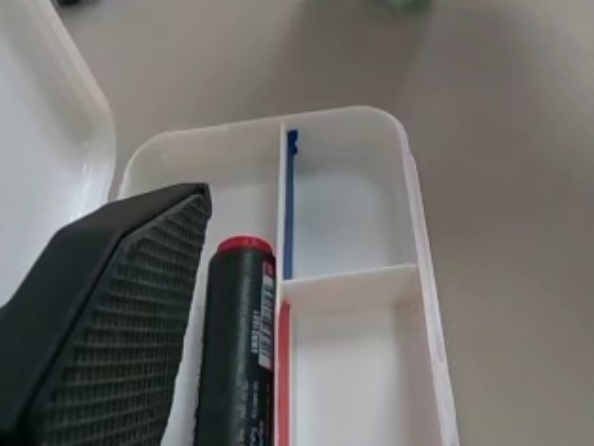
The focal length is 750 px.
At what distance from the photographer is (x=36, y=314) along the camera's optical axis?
6.9 cm

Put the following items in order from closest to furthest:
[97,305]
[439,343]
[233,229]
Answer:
[97,305] < [439,343] < [233,229]

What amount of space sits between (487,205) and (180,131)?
0.088 metres

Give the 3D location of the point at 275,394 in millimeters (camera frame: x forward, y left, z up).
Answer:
(164, 4, -36)

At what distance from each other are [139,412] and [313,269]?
4.58 inches

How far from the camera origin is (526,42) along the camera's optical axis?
23.4 centimetres

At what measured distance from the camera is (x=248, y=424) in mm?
158

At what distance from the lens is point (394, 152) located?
20.8cm

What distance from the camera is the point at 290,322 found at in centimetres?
18.1

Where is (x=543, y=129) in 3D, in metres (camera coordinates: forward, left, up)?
(0.210, -0.071, 0.027)

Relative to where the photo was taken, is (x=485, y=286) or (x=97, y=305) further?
(x=485, y=286)

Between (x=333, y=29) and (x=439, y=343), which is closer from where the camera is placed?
(x=439, y=343)

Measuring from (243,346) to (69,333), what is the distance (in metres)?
0.104

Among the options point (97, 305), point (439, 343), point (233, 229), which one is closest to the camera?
point (97, 305)

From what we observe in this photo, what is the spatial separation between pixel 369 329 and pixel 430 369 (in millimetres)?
18

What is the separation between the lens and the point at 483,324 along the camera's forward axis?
0.578 ft

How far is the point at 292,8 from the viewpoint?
0.267 metres

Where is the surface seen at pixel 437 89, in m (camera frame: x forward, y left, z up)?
(0.228, -0.043, 0.041)

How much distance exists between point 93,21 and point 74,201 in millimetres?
105

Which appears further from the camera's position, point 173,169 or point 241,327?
point 173,169

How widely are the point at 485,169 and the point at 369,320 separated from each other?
0.186 feet

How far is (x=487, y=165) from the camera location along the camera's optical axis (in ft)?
0.673

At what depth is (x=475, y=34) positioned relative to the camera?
241 mm
